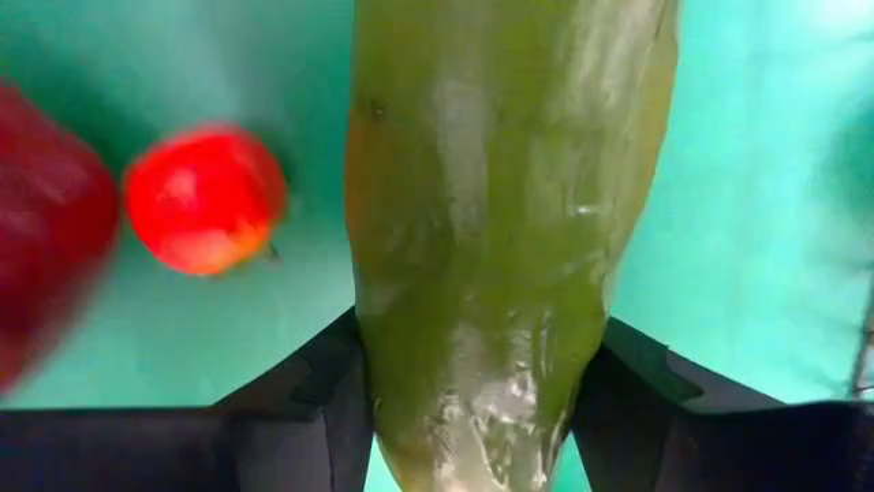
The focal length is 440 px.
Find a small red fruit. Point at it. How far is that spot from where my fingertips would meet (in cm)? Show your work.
Where the fingertips would meet: pixel (479, 319), depth ≈ 10.9 cm
Small red fruit: pixel (205, 183), depth ≈ 8.9 cm
Ahead = object depth − fingertip depth = 8.9 − 10.9 = -2.0 cm
Right of the fingertips ≈ -5.7 cm
Down from the fingertips ≈ -3.1 cm
Straight-line distance = √(ahead² + right² + down²) = √((-2.0)² + (-5.7)² + (-3.1)²) = 6.8 cm
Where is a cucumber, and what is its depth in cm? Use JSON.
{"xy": [508, 115], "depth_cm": 5.8}
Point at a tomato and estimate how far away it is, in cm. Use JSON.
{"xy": [59, 192], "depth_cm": 7.6}
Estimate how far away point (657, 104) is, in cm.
6.5
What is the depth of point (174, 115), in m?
0.110
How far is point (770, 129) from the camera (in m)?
0.138
